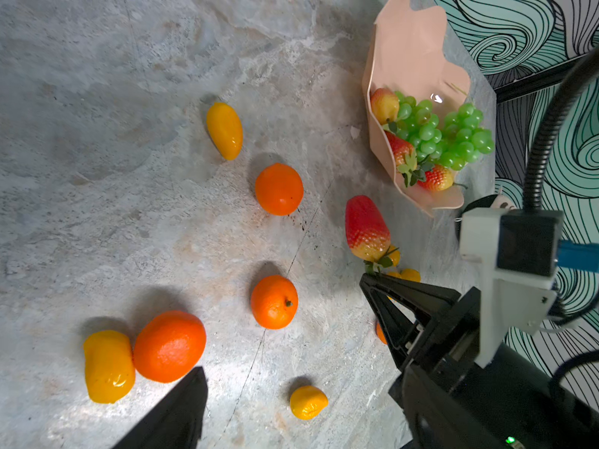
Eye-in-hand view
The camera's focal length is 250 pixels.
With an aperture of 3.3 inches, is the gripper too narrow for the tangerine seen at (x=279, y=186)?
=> no
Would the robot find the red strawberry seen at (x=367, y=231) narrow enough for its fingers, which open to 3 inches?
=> yes
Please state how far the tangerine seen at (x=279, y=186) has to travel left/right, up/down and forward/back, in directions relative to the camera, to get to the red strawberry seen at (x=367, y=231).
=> right: 3.1 inches, then down: 1.4 inches, then forward: 1.2 inches
